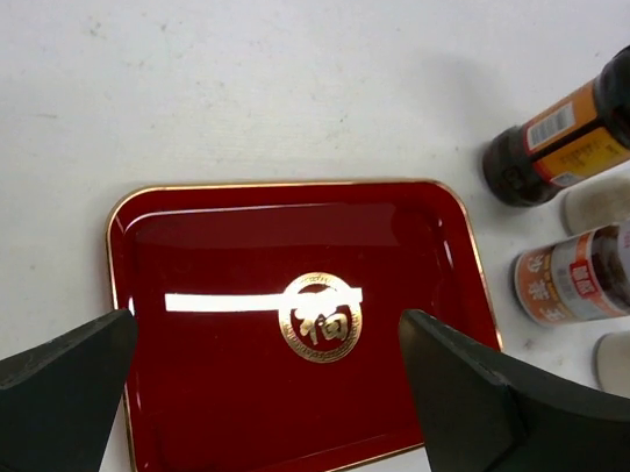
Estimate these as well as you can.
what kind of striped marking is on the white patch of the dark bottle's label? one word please barcode
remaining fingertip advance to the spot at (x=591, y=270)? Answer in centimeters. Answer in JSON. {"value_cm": 9.9}
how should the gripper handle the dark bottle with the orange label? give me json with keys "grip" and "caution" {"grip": "close gently around the body of the bottle", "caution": "it may be glass, so don't squeeze hard or knock it into the things next to it"}
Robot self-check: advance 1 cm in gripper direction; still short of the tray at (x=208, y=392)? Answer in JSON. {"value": true}
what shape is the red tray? roughly rectangular with rounded corners
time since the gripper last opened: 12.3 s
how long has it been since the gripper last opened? it's been 12.3 s since the gripper last opened.
